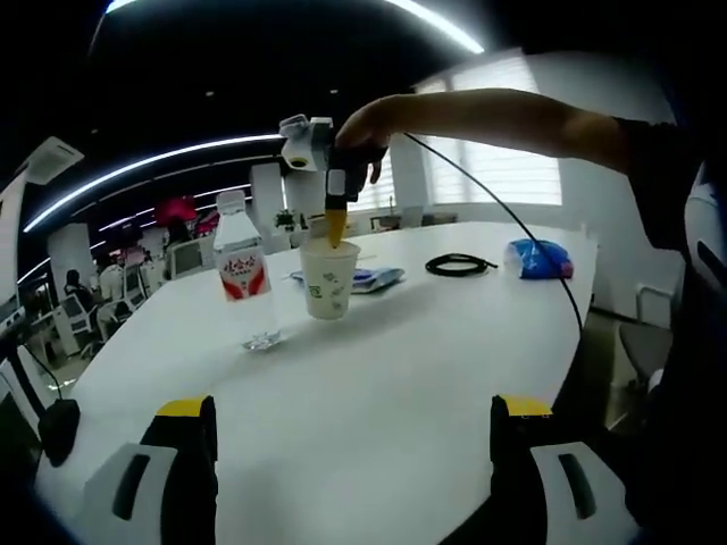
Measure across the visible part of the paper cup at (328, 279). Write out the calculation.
Actual size: about 5.7 cm
Edge pixels: (304, 277), (352, 282)
Size in pixels = sqrt((352 - 304)^2 + (282 - 277)^2) = 48 px
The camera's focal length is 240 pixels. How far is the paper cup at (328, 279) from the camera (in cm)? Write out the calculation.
Distance = focal length * actual size / size in pixels = 240 * 5.7 / 48 = 28.5 cm
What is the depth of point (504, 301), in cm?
29.4
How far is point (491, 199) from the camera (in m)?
2.235
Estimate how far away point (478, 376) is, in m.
0.168
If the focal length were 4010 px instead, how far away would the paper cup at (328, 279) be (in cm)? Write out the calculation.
Distance = focal length * actual size / size in pixels = 4010 * 5.7 / 48 = 476.2 cm
